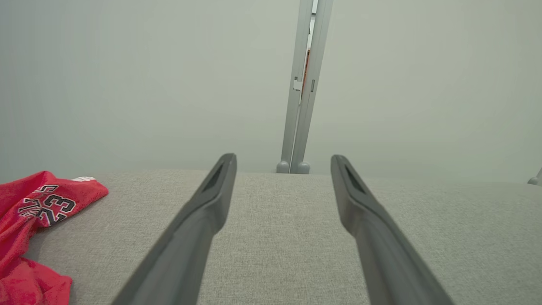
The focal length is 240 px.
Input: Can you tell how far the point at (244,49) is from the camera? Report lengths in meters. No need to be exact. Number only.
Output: 0.61
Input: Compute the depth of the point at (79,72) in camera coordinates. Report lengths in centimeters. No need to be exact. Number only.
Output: 60
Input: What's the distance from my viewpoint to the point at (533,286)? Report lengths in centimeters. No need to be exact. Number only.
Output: 25
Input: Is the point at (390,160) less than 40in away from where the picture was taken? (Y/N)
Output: Y.
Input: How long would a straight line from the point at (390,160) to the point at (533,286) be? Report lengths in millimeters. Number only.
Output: 556
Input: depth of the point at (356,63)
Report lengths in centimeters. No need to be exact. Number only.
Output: 64
